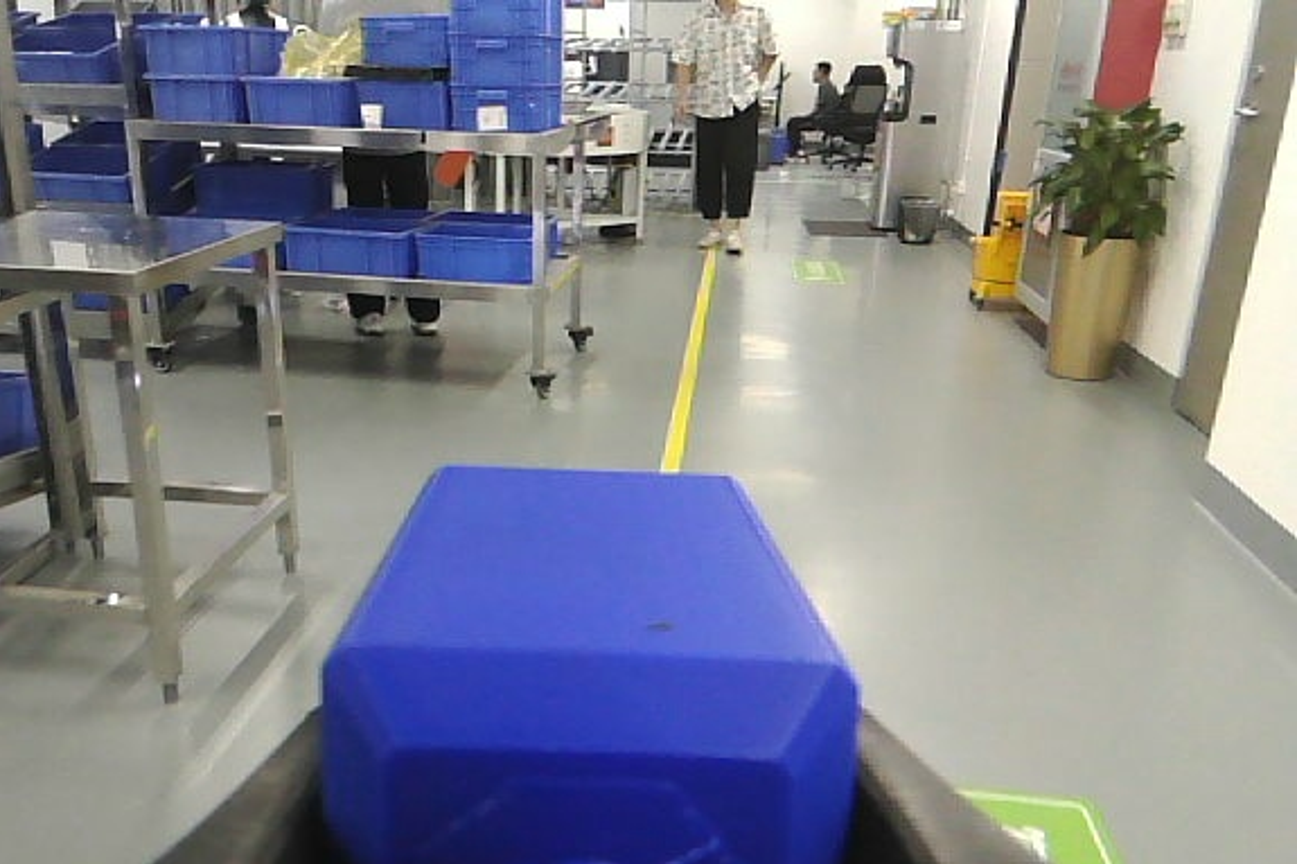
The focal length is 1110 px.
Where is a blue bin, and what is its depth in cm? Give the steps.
Location: (628, 720)
Opposite edges: (323, 774), (853, 774)
Apparent size = 853 - 323 = 530 px
Physical size ≈ 4.4 cm
Depth = focal length · physical size / apparent size = 1110 · 4.4 / 530 = 9.2 cm
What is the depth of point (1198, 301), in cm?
370.8
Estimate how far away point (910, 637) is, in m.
2.310
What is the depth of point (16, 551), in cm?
255.5
